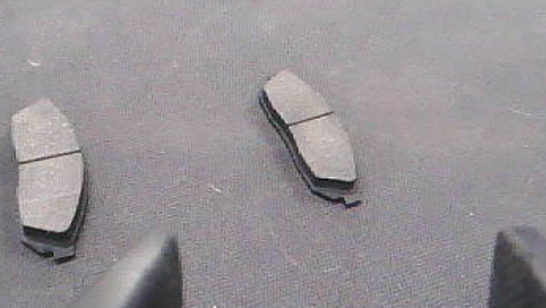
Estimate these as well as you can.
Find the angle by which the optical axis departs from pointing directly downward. About 45 deg
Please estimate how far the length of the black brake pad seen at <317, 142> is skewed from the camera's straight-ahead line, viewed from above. About 25 deg
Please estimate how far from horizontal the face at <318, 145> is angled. About 1 deg
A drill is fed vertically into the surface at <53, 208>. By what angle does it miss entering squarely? About 2 deg
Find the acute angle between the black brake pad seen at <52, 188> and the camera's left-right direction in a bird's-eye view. About 73 deg
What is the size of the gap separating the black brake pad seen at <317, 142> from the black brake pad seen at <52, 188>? About 10.9 cm
